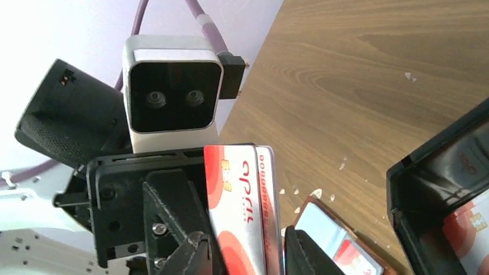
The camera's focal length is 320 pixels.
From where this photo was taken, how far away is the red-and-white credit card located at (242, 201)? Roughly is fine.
roughly 11 centimeters
